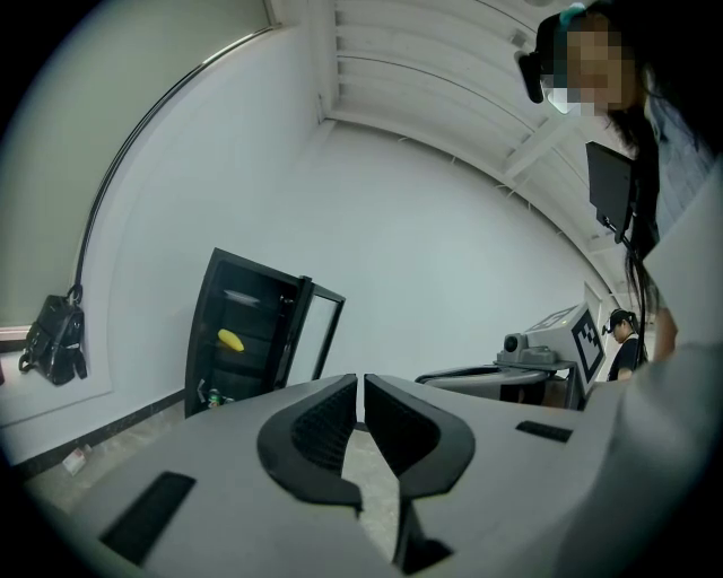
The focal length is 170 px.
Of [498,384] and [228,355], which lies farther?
[228,355]

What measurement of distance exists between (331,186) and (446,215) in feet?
3.38

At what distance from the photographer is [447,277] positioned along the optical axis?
1305 mm

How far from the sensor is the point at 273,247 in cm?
123.5

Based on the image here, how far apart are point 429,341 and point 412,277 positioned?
20.67 inches

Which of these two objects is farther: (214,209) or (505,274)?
(505,274)

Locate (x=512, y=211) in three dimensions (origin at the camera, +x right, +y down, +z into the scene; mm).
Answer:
(1628, -837, 1405)

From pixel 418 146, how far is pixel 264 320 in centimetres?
205.7

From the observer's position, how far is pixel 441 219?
1.34 m

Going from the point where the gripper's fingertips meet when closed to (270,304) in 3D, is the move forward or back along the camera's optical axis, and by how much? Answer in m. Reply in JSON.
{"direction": "forward", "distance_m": 0.629}

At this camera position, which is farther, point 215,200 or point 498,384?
point 215,200

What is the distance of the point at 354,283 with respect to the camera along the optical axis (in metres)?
1.26

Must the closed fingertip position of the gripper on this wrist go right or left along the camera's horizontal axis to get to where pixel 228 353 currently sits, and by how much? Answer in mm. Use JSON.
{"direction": "left", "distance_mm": 735}

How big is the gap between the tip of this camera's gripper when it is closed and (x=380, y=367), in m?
1.25

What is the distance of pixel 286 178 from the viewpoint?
1.28 m

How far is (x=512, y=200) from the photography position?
141.8 cm

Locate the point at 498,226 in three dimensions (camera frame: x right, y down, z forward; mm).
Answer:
(1356, -620, 1376)

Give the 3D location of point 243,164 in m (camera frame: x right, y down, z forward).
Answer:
(-0.735, -0.774, 0.793)

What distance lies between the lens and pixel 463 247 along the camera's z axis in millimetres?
1335

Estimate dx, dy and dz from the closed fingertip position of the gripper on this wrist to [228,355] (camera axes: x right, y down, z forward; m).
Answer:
(-0.736, 0.311, 0.651)

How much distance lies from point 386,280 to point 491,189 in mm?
1569

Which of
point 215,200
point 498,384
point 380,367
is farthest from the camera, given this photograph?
point 380,367

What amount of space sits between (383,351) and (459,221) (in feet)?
4.24

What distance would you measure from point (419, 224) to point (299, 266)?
40.26 inches

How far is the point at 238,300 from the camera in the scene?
66.8 cm

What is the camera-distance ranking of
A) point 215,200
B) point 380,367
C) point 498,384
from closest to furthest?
point 498,384 < point 215,200 < point 380,367

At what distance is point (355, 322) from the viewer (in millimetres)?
1241
